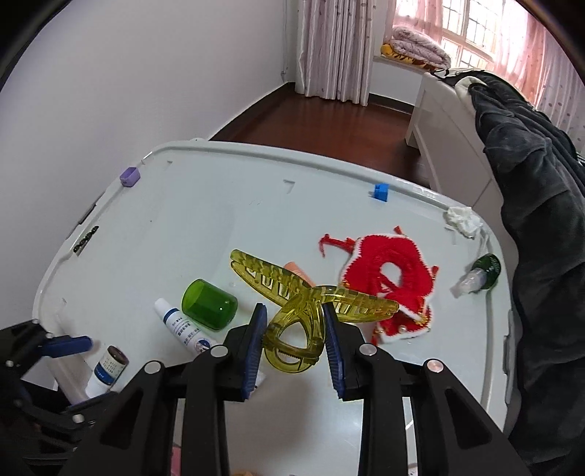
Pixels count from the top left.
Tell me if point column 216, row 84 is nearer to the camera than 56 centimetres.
No
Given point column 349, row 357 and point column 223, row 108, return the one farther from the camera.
Point column 223, row 108
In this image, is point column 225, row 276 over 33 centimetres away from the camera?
No
